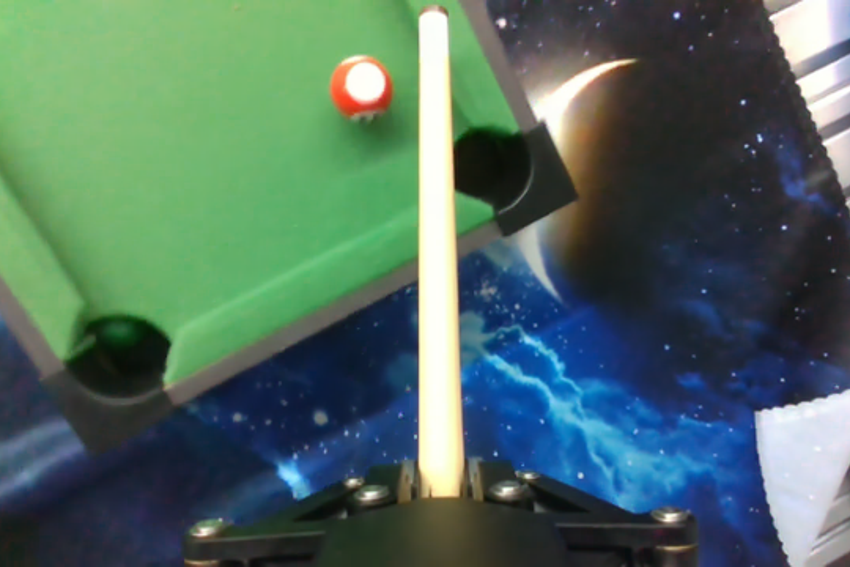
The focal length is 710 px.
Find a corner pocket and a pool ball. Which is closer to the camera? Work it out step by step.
Corner pocket: at (487, 163), depth ≈ 32.7 cm
Pool ball: at (364, 87), depth ≈ 27.3 cm
Compare the depths: 27.3 < 32.7
Closer to the camera: pool ball
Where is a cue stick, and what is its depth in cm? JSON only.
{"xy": [439, 251], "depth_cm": 18.7}
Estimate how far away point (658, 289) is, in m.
0.404
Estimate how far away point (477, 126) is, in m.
0.303
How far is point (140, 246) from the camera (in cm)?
29.4
